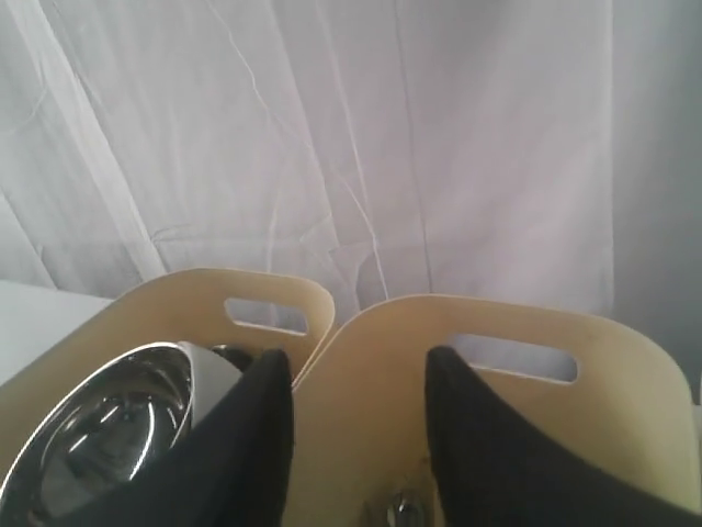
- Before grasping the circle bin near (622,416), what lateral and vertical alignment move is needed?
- 0.141 m to the right, 0.111 m down
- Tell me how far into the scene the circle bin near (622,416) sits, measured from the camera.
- About 0.283 m
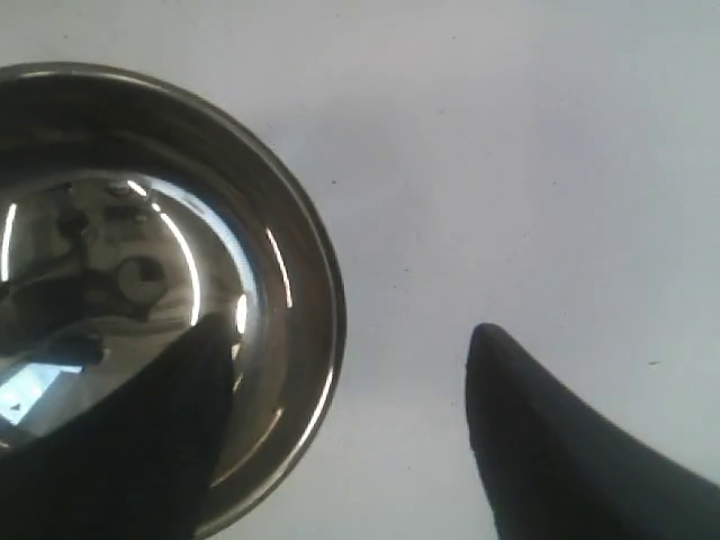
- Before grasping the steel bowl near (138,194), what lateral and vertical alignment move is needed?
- 0.063 m to the left, 0.032 m up
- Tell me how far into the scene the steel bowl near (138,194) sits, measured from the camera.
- About 0.157 m
